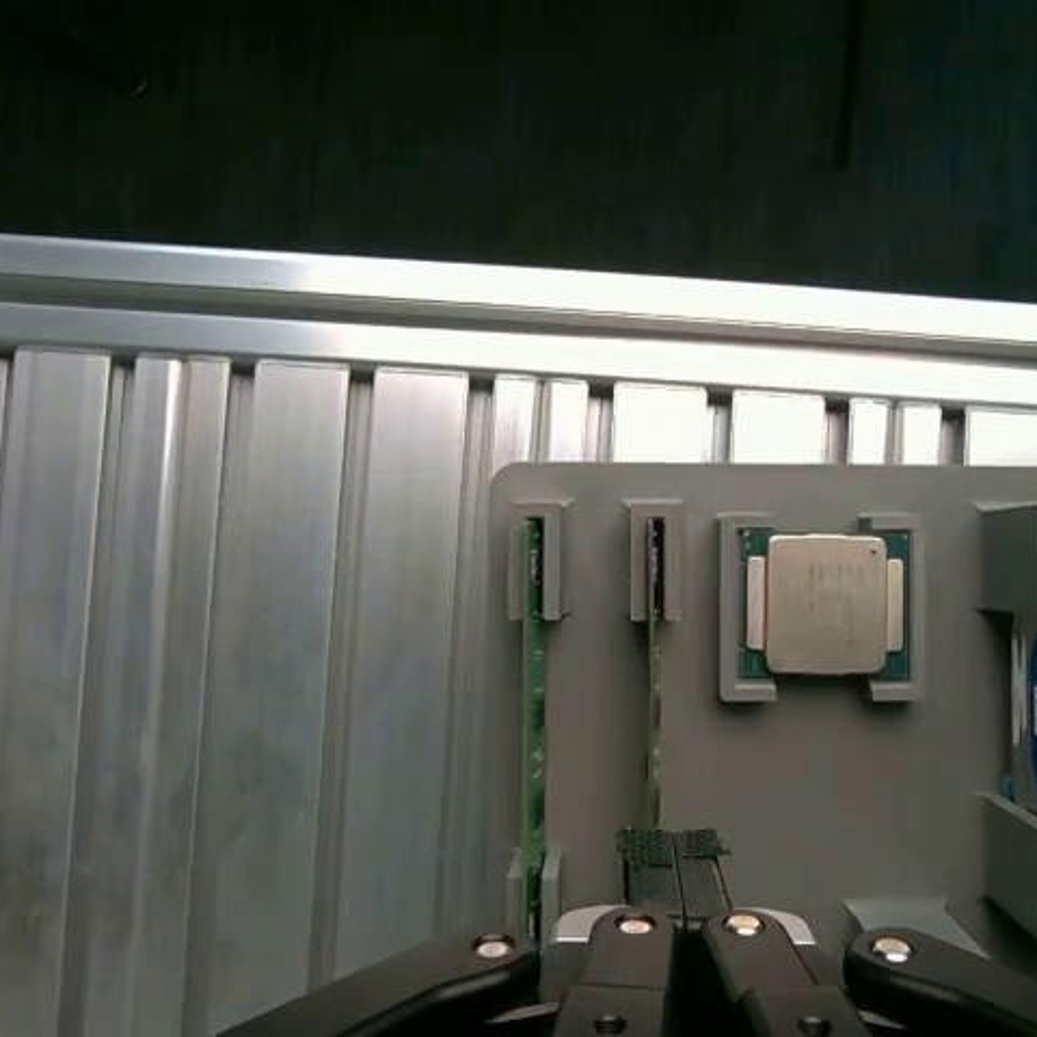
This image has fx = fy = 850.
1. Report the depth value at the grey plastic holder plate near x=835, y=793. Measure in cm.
roughly 27.4 centimeters
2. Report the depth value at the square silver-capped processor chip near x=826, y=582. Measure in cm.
roughly 26.3 centimeters
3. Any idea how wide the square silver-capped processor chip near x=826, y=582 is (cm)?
roughly 3.6 centimeters
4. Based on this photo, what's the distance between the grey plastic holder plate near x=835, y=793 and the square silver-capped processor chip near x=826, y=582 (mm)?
roughly 70 millimeters
